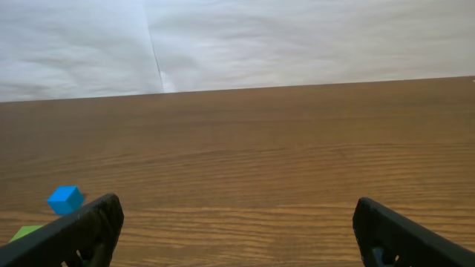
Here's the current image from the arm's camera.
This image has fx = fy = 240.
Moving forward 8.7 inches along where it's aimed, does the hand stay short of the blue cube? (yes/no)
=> no
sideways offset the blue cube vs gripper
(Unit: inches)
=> 9 inches to the left
